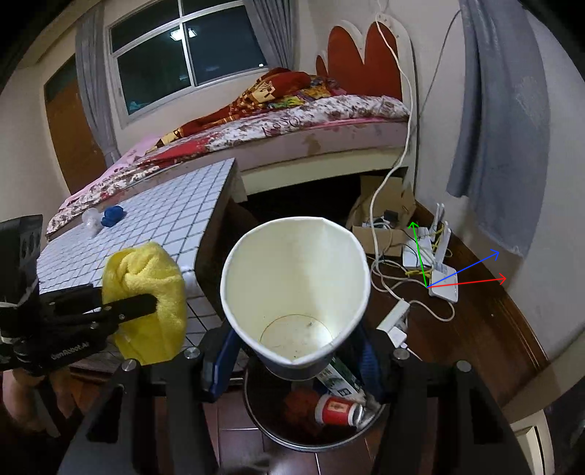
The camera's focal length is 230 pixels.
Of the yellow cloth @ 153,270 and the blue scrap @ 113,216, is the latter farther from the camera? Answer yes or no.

yes

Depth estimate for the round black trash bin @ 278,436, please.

23.5 centimetres

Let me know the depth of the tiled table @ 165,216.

39.4 centimetres

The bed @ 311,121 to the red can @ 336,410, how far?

83.9 centimetres

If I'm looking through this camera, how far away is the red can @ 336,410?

35.2 centimetres

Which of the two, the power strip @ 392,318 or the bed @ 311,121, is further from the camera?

the bed

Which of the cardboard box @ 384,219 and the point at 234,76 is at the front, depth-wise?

the cardboard box @ 384,219

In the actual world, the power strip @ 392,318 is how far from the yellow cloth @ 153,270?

56.1 centimetres

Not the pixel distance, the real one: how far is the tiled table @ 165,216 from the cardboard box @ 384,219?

84.0 centimetres

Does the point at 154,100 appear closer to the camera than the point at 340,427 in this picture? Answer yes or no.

no

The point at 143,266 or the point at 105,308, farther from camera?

the point at 143,266

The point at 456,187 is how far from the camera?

46.4 centimetres

